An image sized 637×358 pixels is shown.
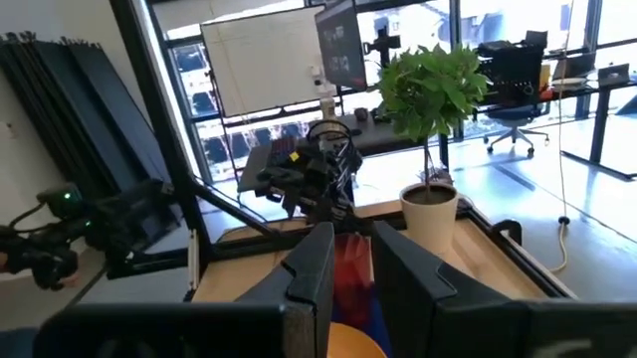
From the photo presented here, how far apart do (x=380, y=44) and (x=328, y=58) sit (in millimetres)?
236

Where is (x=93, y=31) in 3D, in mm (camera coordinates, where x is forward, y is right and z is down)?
(2854, -2057, -1333)

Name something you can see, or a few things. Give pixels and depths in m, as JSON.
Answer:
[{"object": "plant", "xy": [430, 94], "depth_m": 0.583}]

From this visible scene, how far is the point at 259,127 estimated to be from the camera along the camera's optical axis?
138.01 inches

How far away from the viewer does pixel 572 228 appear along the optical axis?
2193 millimetres

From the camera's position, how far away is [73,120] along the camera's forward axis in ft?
7.976

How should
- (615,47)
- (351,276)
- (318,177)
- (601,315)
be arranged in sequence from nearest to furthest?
(601,315)
(351,276)
(318,177)
(615,47)

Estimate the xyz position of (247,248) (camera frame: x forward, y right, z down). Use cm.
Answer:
(90.5, -21.3, 19.0)

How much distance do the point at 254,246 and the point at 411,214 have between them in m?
0.442

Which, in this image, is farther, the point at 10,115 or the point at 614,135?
the point at 614,135

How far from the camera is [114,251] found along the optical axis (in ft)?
2.847

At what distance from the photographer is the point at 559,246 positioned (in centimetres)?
205.5

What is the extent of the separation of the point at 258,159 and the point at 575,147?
339.0 cm

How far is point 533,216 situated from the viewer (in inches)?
94.74

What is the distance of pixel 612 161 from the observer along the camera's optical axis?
2.873m

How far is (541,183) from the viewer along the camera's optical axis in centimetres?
281.2

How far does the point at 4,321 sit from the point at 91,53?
214.0cm

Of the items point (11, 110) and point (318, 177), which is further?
point (11, 110)
